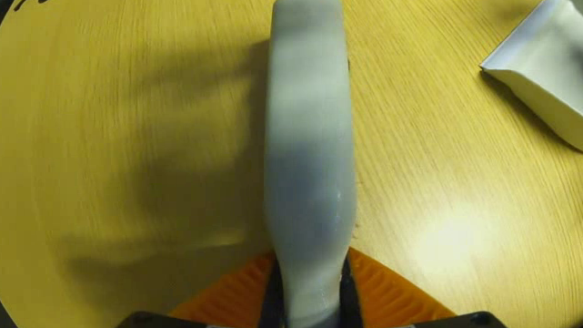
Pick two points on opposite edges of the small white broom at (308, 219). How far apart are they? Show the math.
Actual size ≈ 3.5 cm
Opposite edges: (266, 219), (354, 219)
Size in the image = 354 - 266 = 88 px
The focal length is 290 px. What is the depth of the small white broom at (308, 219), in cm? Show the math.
Depth = focal length × actual size / size in the image = 290 × 3.5 / 88 = 11.5 cm
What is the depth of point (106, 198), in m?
0.150
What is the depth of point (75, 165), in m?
0.158
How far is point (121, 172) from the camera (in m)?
0.155
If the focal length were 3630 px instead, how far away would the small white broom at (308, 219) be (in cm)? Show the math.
Depth = focal length × actual size / size in the image = 3630 × 3.5 / 88 = 144.4 cm
